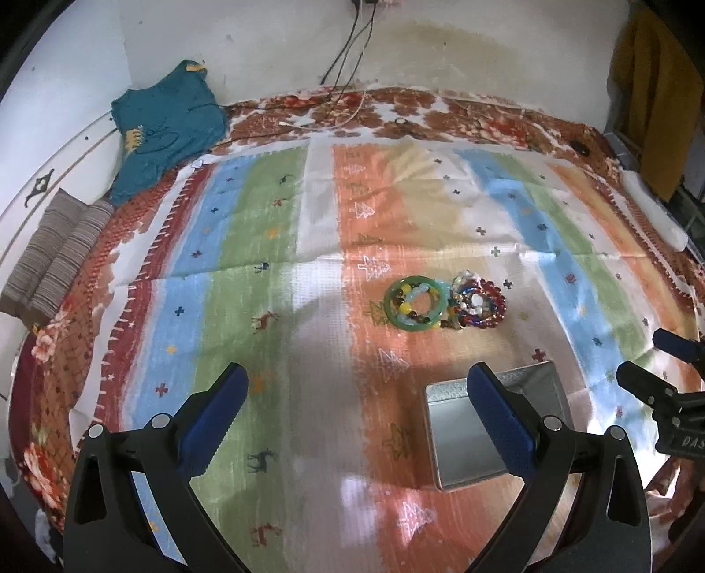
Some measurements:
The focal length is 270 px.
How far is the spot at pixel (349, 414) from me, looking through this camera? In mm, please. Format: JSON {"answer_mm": 243}
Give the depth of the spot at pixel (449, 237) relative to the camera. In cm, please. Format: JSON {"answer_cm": 40.0}
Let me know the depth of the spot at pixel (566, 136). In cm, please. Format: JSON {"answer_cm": 72.2}
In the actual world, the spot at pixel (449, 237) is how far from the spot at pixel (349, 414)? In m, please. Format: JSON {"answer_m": 0.297}
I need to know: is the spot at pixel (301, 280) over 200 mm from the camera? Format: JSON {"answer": true}
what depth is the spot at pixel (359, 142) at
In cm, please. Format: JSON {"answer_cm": 60.6}
